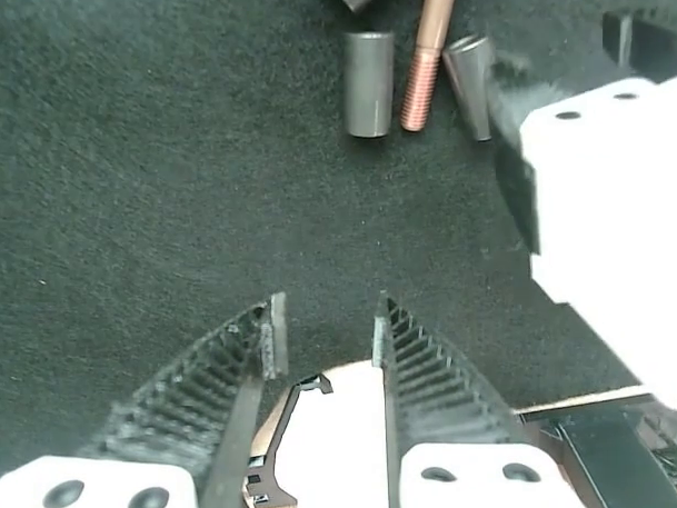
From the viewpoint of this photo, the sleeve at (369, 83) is 17.1 cm away.
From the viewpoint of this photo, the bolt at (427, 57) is 17.2 cm away.
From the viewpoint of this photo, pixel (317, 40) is 17.5 cm away.
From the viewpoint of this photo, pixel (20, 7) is 16.7 cm away.
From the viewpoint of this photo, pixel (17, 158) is 19.2 cm away.
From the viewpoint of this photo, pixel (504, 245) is 21.7 cm away.
